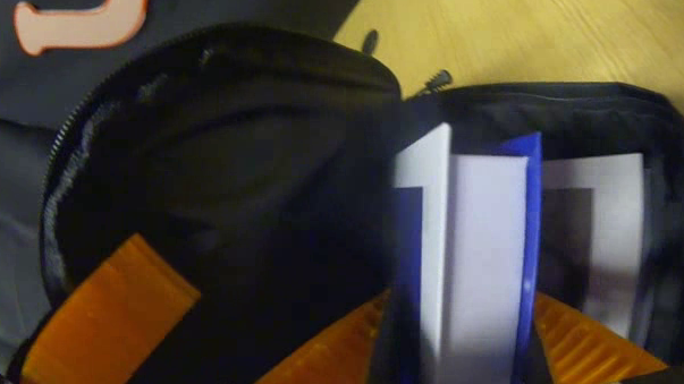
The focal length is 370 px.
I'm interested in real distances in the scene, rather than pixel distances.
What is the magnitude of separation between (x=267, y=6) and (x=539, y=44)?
1.585ft

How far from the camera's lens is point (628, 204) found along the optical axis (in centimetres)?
14.1

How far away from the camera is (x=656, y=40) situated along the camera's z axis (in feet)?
0.475

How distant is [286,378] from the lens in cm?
9.0

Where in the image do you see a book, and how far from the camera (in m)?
[471,284], 0.101 m

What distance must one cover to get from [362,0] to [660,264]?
62.8cm

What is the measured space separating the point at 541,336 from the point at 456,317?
3.1 cm

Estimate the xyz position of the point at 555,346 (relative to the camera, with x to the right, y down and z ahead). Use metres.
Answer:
(0.062, 0.058, 0.091)

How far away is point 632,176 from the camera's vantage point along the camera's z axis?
139 mm

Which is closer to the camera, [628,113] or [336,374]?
[336,374]

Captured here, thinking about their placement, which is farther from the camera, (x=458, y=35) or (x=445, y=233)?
(x=458, y=35)

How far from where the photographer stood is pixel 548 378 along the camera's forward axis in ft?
0.249

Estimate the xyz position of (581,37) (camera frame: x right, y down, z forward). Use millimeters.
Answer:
(169, -128, 200)

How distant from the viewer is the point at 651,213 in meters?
0.136

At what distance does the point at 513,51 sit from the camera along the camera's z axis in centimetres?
26.4

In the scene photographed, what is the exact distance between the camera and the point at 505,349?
10.2 cm

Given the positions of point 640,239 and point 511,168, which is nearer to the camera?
point 511,168

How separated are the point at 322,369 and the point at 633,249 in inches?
6.28
